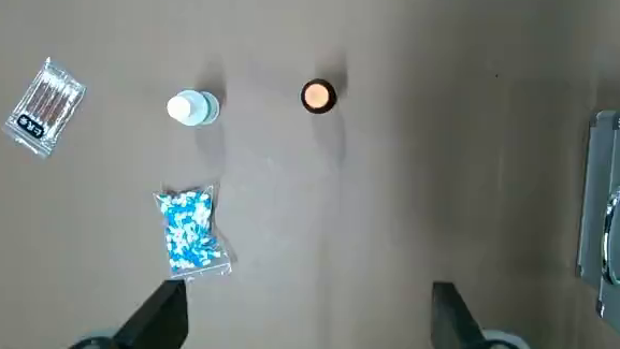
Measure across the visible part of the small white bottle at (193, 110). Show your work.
Physical size ≈ 4.6 cm
Opposite edges: (193, 90), (193, 126)
Size in pixels = 126 − 90 = 36 px
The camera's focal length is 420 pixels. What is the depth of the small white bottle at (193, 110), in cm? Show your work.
Depth = focal length × physical size / size in pixels = 420 × 4.6 / 36 = 53.7 cm
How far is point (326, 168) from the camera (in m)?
0.610
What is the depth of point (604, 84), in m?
0.590
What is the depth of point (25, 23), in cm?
59.8
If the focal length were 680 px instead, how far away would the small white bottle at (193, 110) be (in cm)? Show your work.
Depth = focal length × physical size / size in pixels = 680 × 4.6 / 36 = 86.9 cm
